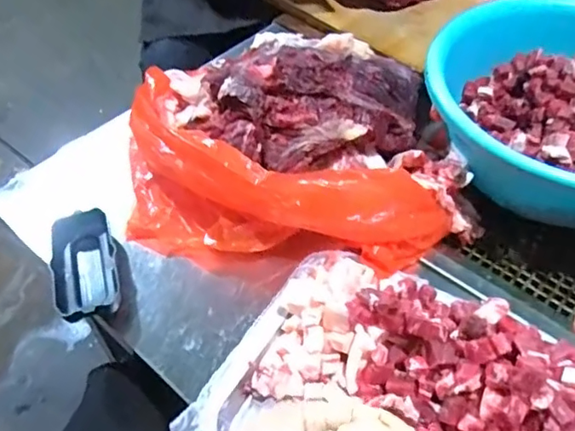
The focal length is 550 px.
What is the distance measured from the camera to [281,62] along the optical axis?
0.530m

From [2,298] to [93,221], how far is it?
0.745 metres

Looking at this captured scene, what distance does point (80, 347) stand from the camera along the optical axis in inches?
41.84

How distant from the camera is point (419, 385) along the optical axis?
0.385 meters

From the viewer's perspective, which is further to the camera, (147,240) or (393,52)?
(393,52)

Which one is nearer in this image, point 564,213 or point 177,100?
point 564,213

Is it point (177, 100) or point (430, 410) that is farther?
point (177, 100)

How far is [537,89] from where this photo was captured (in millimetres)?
568

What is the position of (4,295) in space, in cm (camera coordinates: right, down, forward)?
(-57.5, 16.4, 111.7)

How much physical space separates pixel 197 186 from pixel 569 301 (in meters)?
0.347

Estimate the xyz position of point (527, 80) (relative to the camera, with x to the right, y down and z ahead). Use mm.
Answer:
(253, -142, 579)

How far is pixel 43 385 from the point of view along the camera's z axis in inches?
40.61

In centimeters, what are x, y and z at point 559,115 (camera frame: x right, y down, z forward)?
(26.9, -9.9, 54.3)

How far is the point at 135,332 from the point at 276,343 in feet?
0.402

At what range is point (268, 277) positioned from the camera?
19.48 inches

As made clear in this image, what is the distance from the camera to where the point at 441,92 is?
0.530 metres

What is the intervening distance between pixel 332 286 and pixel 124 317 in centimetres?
18.3

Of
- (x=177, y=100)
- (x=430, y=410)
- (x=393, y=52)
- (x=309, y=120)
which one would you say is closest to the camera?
(x=430, y=410)

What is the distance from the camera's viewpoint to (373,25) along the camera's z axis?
708 mm

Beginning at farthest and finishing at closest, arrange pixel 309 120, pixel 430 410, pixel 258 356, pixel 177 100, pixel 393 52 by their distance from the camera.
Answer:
pixel 393 52 → pixel 177 100 → pixel 309 120 → pixel 258 356 → pixel 430 410

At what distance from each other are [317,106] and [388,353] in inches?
8.92

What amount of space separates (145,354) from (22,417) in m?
0.728

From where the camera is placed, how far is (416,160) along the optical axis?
535 mm
